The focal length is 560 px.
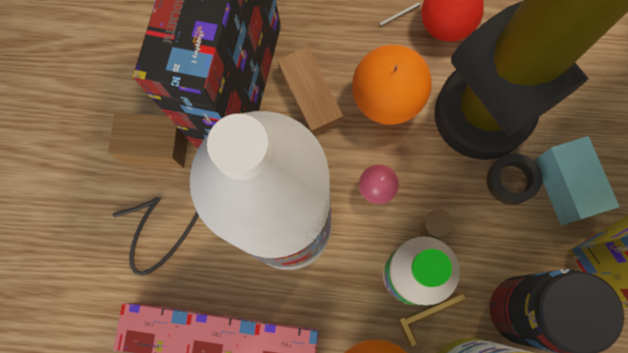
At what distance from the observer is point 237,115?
10.87 inches

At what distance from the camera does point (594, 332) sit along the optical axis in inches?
16.31

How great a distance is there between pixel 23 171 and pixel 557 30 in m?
0.535

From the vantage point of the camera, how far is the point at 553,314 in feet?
1.371

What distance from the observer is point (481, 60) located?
461 mm

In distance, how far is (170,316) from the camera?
52.3 centimetres

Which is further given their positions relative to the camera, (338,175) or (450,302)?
(338,175)

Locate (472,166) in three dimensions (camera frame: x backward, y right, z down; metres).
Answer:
(-0.583, 0.162, -0.010)

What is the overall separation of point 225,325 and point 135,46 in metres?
0.329

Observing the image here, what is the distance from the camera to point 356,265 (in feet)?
1.853

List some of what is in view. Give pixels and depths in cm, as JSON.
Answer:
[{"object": "hex key", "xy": [427, 313], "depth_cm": 54.4}, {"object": "ball", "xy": [378, 184], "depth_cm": 54.2}, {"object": "block", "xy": [576, 180], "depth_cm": 52.9}]

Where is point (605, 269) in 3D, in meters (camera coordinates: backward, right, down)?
(-0.509, 0.261, 0.083)

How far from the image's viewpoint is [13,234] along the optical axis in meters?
0.585

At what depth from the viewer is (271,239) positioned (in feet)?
1.096

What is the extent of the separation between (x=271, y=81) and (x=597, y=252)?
1.184ft

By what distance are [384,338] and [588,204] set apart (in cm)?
22.7
